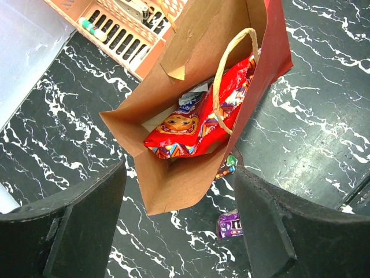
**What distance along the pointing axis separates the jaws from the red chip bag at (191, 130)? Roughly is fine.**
13 centimeters

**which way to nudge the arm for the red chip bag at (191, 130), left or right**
right

